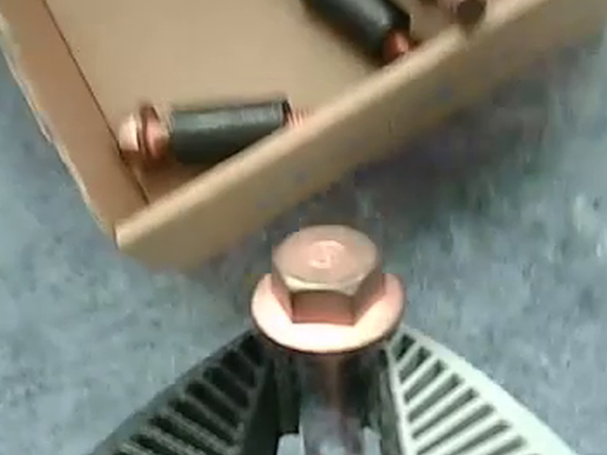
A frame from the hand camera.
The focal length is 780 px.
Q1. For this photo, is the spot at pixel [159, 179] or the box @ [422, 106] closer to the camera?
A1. the box @ [422, 106]

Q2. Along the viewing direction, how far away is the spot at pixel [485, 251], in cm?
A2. 22.5 centimetres

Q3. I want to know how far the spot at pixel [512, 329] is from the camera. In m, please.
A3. 0.220 metres

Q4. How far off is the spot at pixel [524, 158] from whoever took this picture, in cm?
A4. 22.8 centimetres

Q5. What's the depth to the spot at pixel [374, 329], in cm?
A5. 11.5 centimetres

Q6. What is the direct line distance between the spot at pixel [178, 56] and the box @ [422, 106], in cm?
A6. 8.5 centimetres

